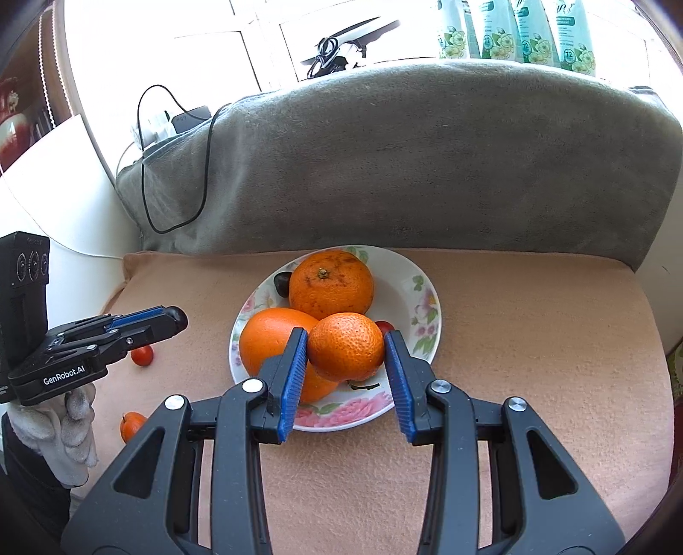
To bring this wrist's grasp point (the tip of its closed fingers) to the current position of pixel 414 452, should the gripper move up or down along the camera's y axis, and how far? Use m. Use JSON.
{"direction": "down", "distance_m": 0.085}

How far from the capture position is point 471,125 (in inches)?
6.12

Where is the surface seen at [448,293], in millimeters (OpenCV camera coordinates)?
(94, 21, 222)

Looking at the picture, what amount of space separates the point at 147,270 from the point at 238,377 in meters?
0.399

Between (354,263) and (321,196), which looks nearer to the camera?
(354,263)

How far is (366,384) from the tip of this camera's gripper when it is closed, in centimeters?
6.7

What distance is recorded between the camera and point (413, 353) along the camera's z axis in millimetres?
174

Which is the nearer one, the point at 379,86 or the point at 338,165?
the point at 379,86

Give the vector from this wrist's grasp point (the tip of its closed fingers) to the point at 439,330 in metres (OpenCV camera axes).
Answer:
(0.066, 0.005, 0.041)

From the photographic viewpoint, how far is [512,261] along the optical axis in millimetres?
218

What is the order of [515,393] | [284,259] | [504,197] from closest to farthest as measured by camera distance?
[515,393] → [504,197] → [284,259]

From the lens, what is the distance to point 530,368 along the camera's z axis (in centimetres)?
15.2

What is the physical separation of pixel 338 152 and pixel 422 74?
0.095 m

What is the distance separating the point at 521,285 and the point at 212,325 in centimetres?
33.0

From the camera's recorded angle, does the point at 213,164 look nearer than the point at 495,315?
No

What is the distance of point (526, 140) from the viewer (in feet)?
0.474

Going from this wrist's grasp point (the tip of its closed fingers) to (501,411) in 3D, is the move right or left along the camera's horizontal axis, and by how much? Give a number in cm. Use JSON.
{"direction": "right", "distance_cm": 5.1}

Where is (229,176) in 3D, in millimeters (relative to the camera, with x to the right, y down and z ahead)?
(-124, -103, 256)

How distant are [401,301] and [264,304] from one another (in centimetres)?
13.1

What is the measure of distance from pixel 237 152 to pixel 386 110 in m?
0.153

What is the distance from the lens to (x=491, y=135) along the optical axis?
15.5 cm

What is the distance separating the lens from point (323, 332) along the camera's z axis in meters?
0.112

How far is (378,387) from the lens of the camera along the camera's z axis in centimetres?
16.5

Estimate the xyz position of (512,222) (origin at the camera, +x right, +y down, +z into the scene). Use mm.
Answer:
(155, -43, 202)

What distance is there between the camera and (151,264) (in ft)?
1.383

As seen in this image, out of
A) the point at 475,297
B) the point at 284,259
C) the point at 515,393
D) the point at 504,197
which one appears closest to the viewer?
the point at 515,393

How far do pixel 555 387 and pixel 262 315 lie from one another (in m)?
0.224
